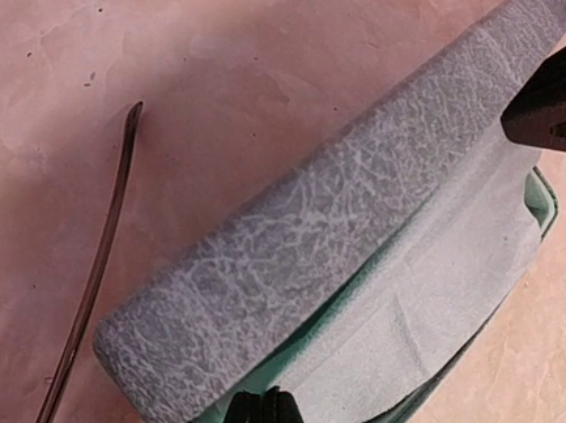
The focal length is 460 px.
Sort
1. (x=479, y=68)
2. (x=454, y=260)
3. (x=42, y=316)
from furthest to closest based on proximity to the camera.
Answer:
1. (x=454, y=260)
2. (x=42, y=316)
3. (x=479, y=68)

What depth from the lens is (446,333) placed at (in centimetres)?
14.6

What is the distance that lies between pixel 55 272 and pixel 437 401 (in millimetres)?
139

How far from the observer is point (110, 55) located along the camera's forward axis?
0.147 metres

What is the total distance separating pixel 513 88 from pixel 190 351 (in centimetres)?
7.9

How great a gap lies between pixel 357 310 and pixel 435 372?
44 millimetres

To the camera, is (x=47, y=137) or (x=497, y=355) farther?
(x=497, y=355)

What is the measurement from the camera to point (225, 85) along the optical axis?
0.158 m

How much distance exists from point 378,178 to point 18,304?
0.113 meters

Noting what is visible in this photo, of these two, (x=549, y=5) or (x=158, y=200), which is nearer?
(x=549, y=5)

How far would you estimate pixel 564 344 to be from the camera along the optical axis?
182mm

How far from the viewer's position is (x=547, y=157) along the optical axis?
20.3cm

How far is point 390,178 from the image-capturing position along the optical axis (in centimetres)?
6.9

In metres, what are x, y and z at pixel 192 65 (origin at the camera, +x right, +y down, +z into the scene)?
(-0.032, -0.051, 0.156)

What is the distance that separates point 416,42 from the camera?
0.191 m

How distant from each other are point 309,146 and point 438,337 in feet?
0.261

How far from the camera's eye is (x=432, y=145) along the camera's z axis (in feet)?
0.240

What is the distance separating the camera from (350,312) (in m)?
0.126

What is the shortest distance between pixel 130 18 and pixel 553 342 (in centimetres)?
22.3

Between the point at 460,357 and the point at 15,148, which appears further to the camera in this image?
the point at 460,357

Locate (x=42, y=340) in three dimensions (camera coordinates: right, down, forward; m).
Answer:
(-0.071, 0.040, 0.122)

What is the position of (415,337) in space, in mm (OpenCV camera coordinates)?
(42, 41, 141)

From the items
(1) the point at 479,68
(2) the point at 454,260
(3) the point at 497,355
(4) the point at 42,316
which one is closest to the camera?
(1) the point at 479,68
